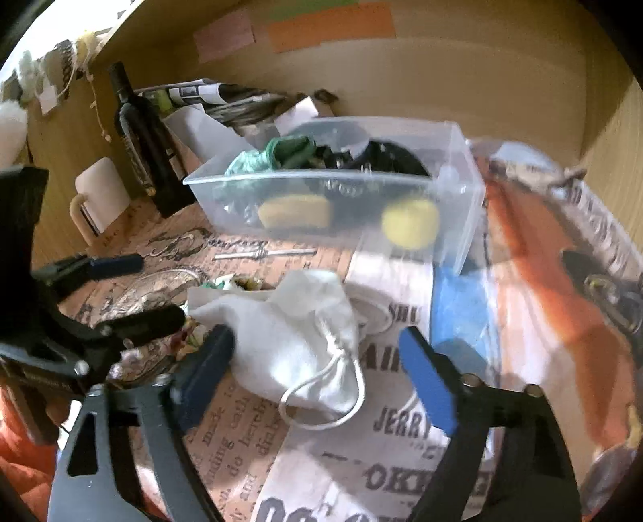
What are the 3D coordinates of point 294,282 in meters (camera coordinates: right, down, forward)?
(-0.011, 0.009, 0.136)

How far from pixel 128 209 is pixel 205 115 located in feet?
0.668

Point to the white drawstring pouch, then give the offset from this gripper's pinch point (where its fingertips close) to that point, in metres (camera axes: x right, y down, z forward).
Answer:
(297, 345), offset (-0.009, -0.002, -0.025)

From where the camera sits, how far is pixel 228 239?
0.245m

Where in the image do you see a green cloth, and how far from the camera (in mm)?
(281, 155), 188 mm

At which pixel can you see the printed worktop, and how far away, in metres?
(241, 434), 0.109 metres

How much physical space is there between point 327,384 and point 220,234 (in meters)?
0.213

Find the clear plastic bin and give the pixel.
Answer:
[342,193]

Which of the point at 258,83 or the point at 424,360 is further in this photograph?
the point at 258,83

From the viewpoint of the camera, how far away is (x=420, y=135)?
242 millimetres

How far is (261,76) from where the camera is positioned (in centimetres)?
34.5

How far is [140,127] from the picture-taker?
25.6 cm

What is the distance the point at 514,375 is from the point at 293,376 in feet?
0.409

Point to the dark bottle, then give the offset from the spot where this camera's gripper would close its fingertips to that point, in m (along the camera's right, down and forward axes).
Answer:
(141, 137), offset (-0.260, -0.229, 0.135)

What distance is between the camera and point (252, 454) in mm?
100

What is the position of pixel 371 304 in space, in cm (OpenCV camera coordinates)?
(3.8, 2.6, 16.2)

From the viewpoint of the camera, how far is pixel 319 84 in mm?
327

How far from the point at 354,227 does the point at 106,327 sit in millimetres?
174

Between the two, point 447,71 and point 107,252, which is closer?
point 447,71

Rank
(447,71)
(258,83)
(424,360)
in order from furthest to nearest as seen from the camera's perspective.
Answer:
(258,83) → (447,71) → (424,360)

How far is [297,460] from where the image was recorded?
9.7cm

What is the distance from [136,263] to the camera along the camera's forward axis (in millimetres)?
180
